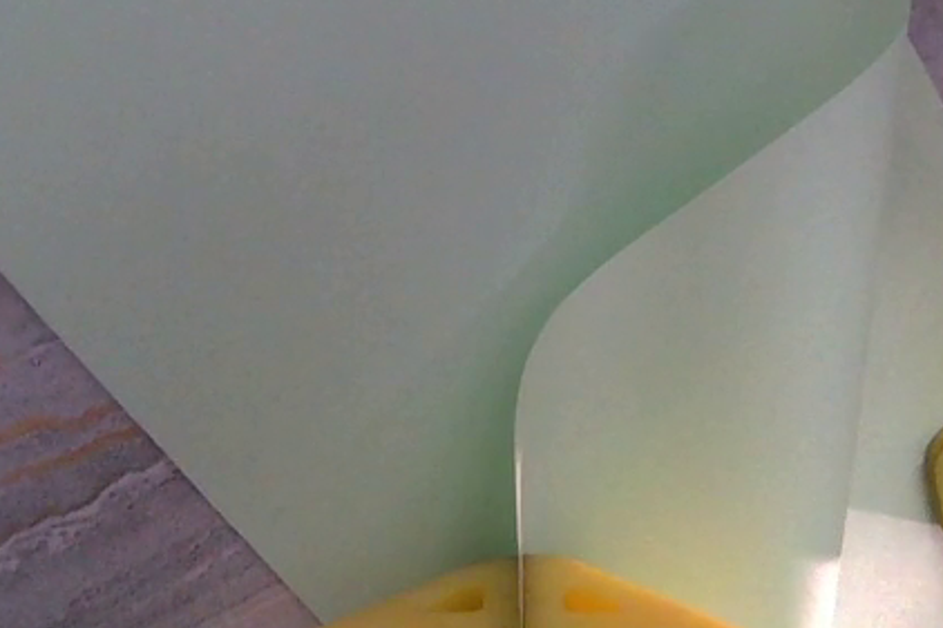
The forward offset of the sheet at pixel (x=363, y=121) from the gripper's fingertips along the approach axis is 1.8 cm.
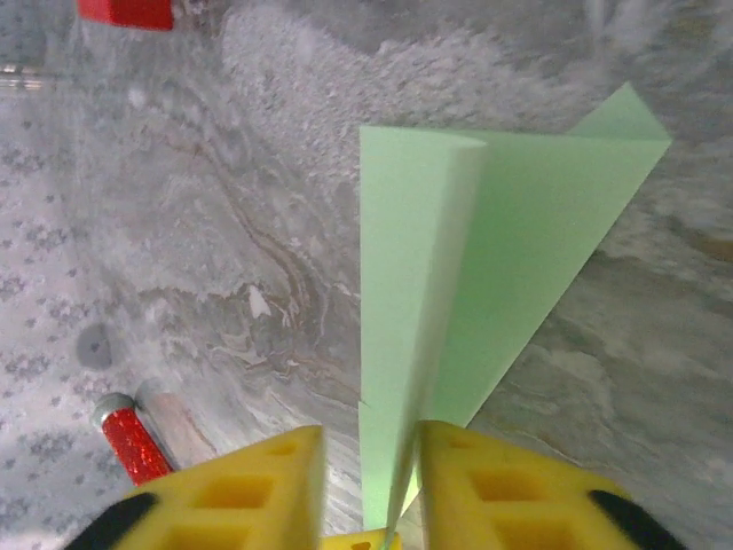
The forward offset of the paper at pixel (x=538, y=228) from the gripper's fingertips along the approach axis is 2.7 cm.
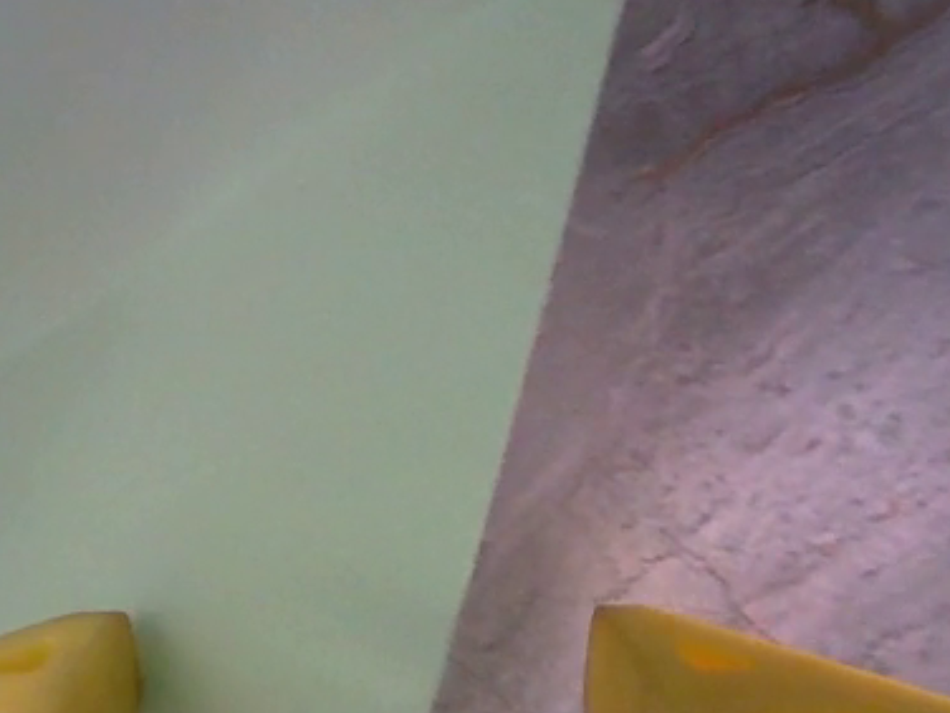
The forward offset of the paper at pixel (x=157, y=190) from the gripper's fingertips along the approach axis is 3.3 cm.
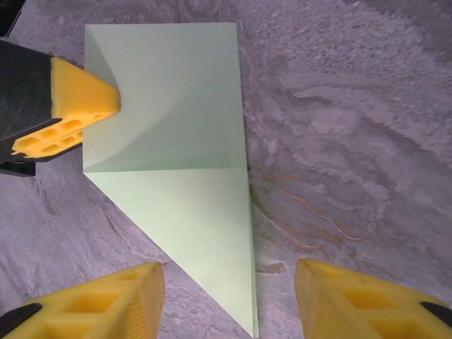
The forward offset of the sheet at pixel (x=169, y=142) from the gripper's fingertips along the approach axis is 9.1 cm.
